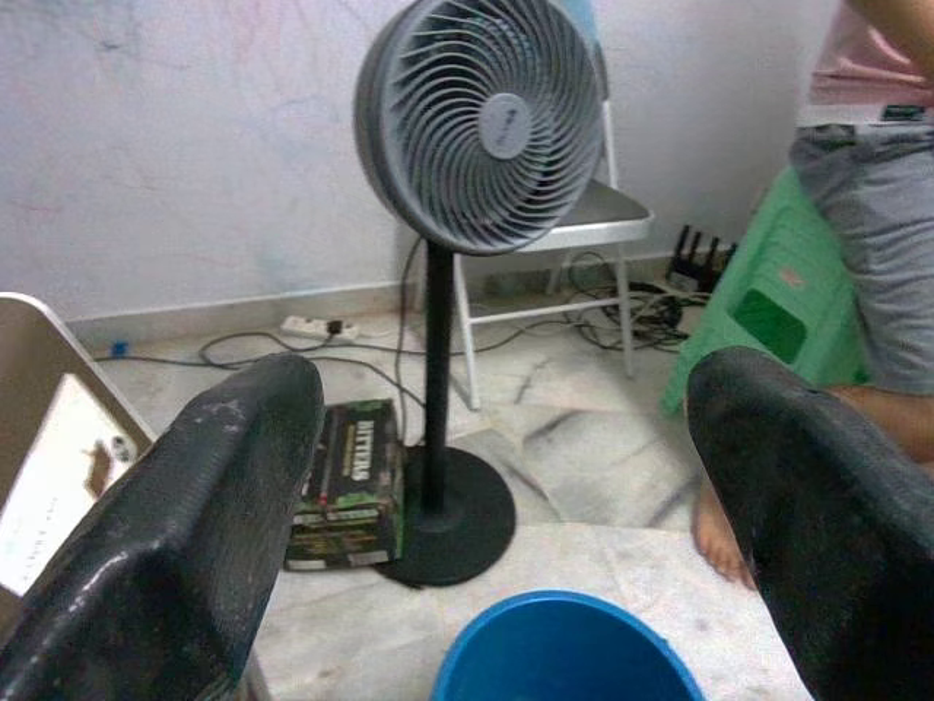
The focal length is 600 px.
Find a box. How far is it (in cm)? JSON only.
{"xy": [348, 514], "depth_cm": 84.4}
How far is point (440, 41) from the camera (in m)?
0.530
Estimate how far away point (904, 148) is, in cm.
74.8
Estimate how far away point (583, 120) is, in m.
0.629
